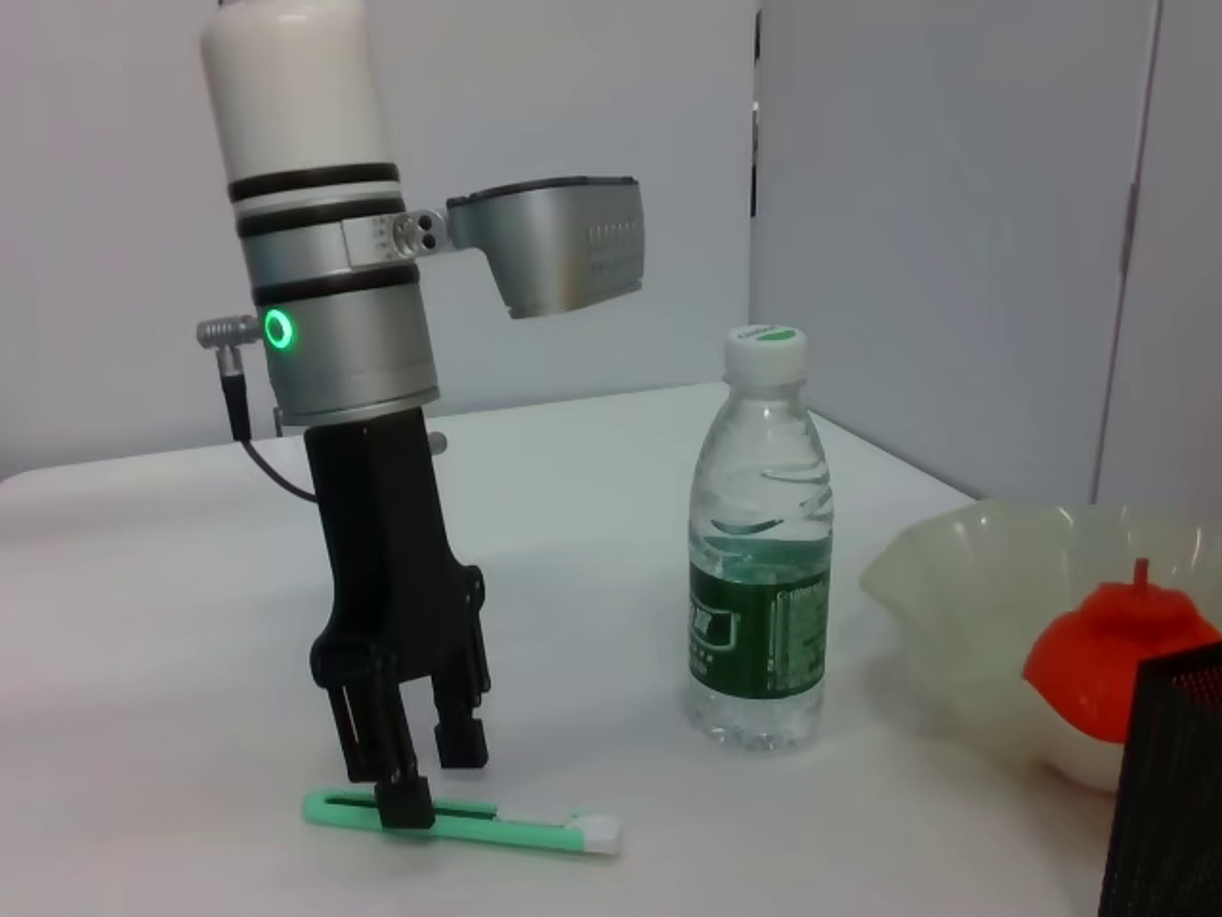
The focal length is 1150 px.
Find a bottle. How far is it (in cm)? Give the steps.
Location: (760, 545)
Opposite edges: (752, 747), (768, 326)
Size in the image = sqrt((768 - 752)**2 + (747 - 326)**2) = 421 px
Real size ~ 18.0 cm
Depth = focal length * real size / size in the image = 1150 * 18.0 / 421 = 49.2 cm
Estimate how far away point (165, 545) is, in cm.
71.5
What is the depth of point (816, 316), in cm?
92.5
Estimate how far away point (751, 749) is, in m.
0.50
